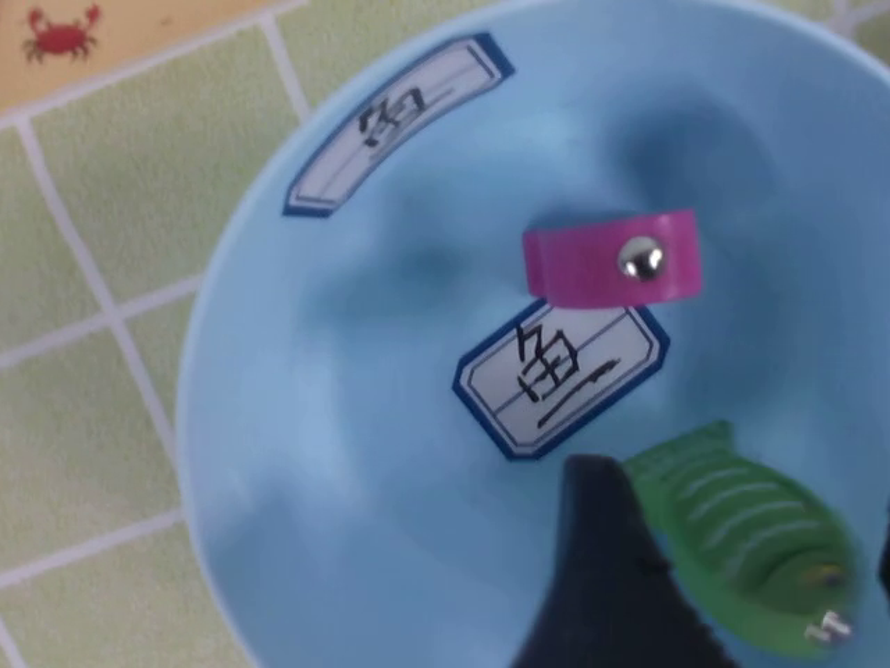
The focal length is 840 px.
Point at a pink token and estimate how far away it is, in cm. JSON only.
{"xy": [612, 256], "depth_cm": 12.0}
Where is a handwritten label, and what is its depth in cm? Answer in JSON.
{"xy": [558, 376], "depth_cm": 16.1}
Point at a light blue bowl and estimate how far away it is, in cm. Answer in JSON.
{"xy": [320, 459], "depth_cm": 15.5}
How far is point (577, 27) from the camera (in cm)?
11.6
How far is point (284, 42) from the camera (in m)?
0.153
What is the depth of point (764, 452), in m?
0.159
